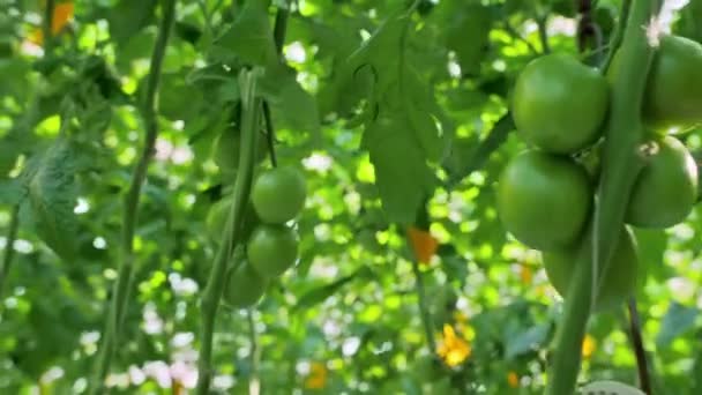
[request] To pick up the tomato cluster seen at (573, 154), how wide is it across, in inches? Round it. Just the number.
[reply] 5
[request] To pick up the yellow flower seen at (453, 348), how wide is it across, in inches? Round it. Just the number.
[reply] 2
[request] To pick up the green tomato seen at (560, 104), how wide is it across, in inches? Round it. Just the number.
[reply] 3
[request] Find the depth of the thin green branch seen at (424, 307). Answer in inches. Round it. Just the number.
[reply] 84
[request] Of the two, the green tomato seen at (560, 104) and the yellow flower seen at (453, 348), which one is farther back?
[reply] yellow flower
